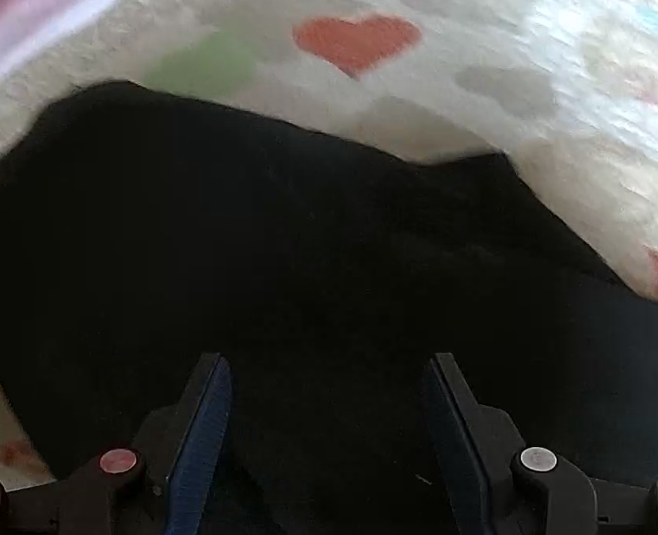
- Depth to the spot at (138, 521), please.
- 6.6 centimeters
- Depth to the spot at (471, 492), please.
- 7.7 centimeters
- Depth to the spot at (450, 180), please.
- 20.5 centimeters
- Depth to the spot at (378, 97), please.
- 28.6 centimeters
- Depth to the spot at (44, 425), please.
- 16.4 centimeters
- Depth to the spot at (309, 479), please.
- 14.3 centimeters
